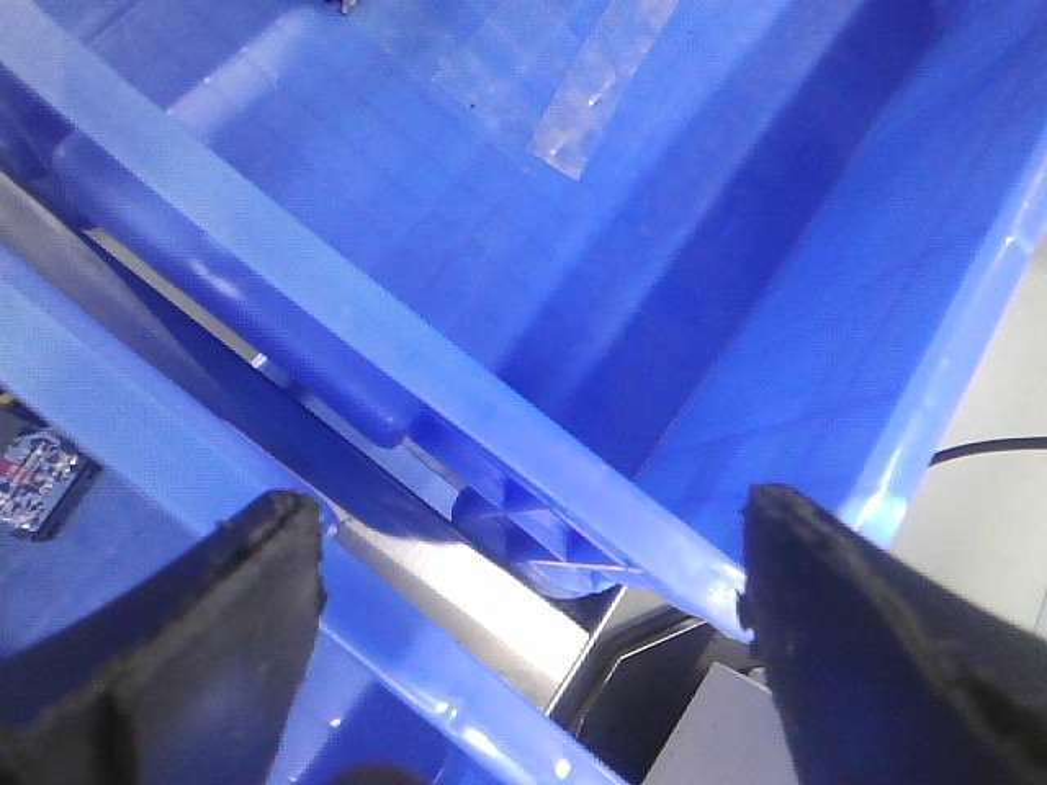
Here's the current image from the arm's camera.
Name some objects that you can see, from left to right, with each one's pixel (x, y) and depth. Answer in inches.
- small electronic component: [43, 473]; 10.7 in
- blue plastic bin: [383, 682]; 6.7 in
- blue plastic bin: [619, 270]; 15.4 in

